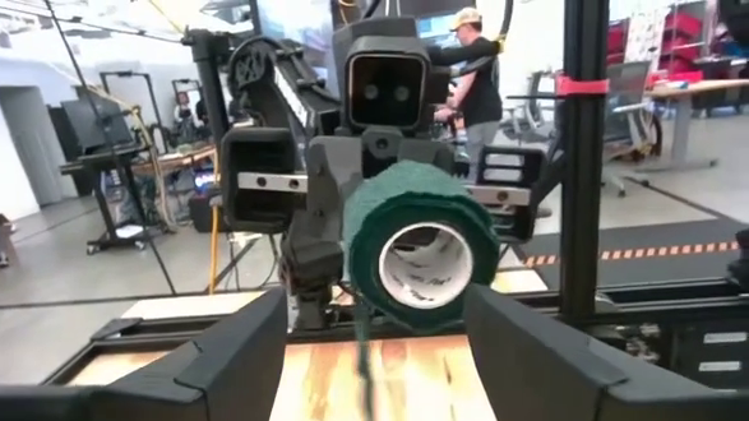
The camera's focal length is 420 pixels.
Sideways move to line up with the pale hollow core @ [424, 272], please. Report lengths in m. Best guess: 0.019 m right.
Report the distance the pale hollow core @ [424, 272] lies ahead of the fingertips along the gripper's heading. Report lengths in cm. I'd say 4.0 cm.
